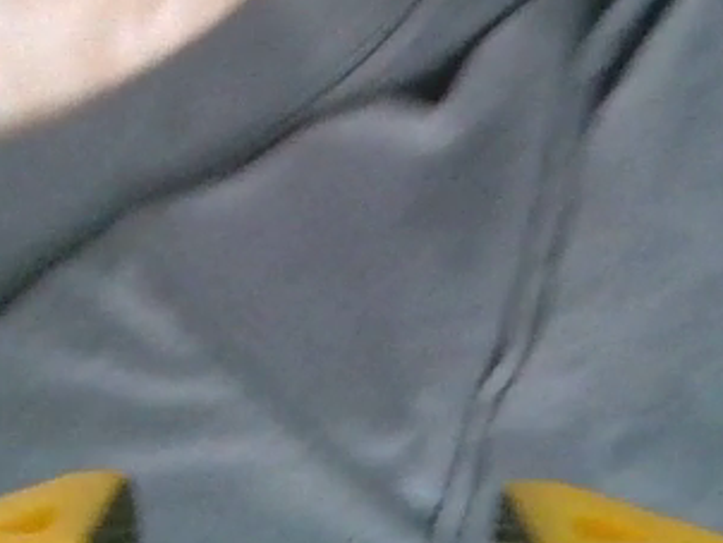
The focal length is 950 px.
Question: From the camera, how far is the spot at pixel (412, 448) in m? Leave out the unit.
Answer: 0.230

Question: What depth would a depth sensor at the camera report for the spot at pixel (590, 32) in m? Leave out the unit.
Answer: 0.216

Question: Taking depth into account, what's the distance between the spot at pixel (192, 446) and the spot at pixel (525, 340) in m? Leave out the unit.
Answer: 0.082

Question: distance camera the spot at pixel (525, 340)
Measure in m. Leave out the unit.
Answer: 0.232

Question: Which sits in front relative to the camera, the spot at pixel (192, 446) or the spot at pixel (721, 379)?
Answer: spot at pixel (192, 446)

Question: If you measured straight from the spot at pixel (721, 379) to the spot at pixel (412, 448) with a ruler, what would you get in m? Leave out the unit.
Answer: 0.086

